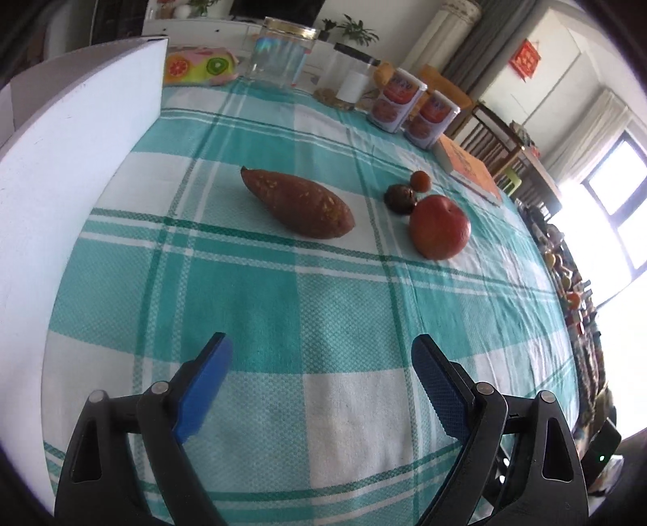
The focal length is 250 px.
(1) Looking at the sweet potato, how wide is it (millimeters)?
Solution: 37 millimeters
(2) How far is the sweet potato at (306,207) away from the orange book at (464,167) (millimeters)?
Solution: 431 millimeters
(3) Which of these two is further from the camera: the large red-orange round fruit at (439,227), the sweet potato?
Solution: the large red-orange round fruit
